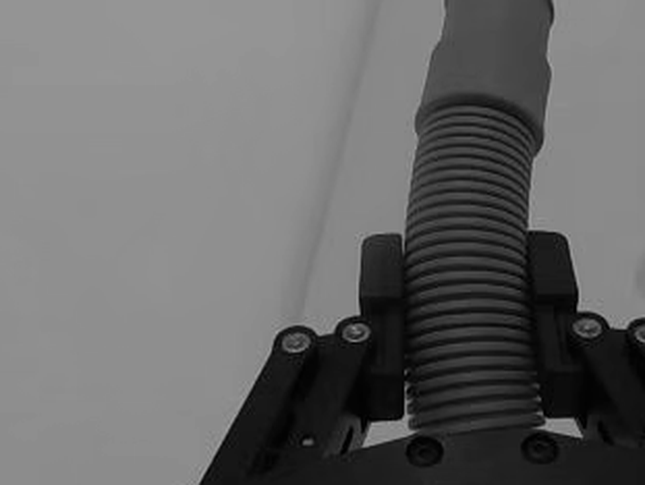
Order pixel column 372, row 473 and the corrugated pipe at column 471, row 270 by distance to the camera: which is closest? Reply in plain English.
Of pixel column 372, row 473 and the corrugated pipe at column 471, row 270, the shallower in depth is pixel column 372, row 473.
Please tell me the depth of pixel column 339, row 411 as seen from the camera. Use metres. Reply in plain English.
Pixel column 339, row 411 is at a depth of 0.125 m.
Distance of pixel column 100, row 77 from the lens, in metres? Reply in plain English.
The photo places pixel column 100, row 77 at a depth of 0.512 m.
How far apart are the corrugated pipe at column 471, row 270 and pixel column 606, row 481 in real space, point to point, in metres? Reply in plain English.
The direct distance between the corrugated pipe at column 471, row 270 and pixel column 606, row 481 works out to 0.050 m.
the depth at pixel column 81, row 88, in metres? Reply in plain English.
Judging by eye, pixel column 81, row 88 is 0.506 m from the camera.
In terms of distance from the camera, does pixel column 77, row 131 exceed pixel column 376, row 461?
Yep
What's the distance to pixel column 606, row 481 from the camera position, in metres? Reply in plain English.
The z-distance from the camera to pixel column 606, row 481 is 0.100 m.
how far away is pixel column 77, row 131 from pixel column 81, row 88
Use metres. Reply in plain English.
The distance from pixel column 81, row 88 to pixel column 77, row 131 is 0.027 m.
